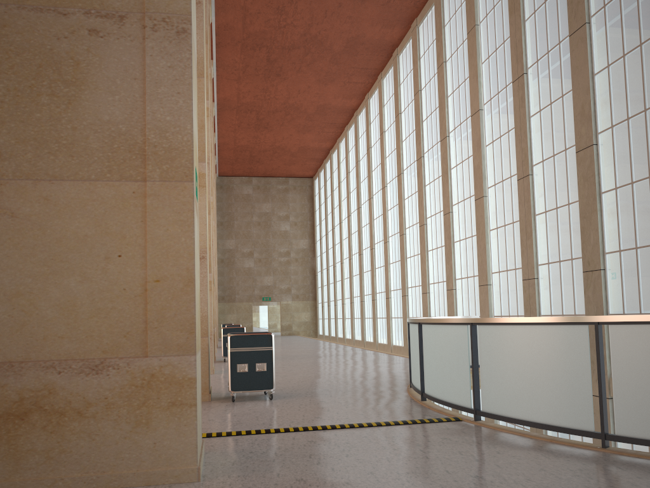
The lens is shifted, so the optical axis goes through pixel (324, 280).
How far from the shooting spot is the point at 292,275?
61331 millimetres

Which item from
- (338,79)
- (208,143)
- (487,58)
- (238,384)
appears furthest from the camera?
(338,79)

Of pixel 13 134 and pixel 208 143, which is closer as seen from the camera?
pixel 13 134

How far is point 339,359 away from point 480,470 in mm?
17771

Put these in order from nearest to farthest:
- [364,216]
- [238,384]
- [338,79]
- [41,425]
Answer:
[41,425] < [238,384] < [338,79] < [364,216]

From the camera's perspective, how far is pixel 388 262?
35011 millimetres

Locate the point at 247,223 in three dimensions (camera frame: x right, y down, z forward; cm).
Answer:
(-842, -615, 6083)

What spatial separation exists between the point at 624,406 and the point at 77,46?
812 centimetres

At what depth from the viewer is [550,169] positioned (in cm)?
1795

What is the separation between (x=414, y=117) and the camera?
1195 inches

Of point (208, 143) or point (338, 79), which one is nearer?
point (208, 143)

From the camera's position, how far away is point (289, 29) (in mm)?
30221

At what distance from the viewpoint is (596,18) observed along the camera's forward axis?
617 inches

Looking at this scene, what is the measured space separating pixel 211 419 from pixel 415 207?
21994mm

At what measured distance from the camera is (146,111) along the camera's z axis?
22.0 ft

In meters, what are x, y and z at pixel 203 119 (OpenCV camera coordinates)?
(-2.90, -3.84, 13.41)

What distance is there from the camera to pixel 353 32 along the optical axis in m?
30.7

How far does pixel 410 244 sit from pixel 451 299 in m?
6.53

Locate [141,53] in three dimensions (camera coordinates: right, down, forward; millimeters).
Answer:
(-2214, -2735, 6769)

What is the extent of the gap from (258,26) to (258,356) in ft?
75.0

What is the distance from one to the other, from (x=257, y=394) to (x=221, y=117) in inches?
1319

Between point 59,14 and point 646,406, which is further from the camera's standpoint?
point 646,406

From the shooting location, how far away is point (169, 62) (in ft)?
22.3
